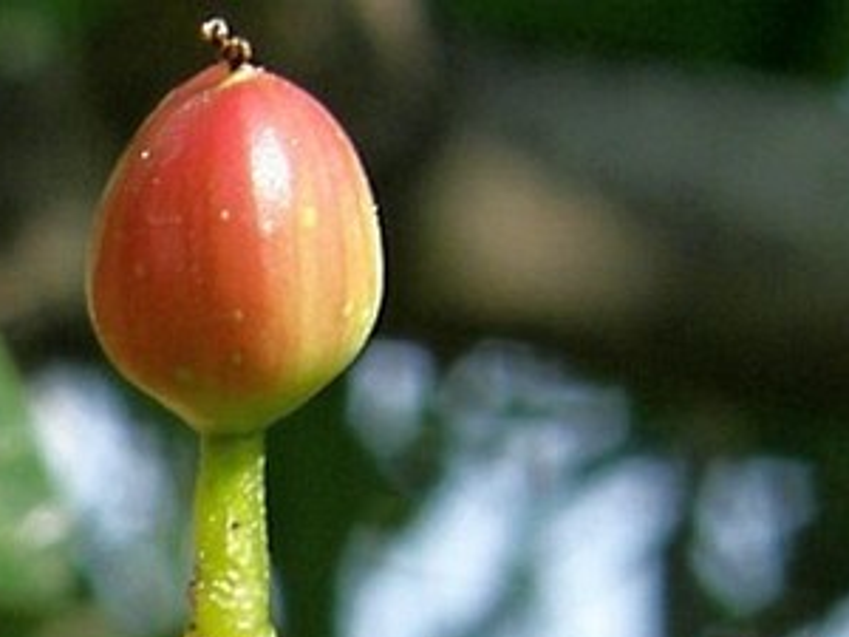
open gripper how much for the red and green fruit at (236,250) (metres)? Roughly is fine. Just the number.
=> 0.01
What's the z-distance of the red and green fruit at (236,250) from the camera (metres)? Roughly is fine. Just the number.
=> 0.17
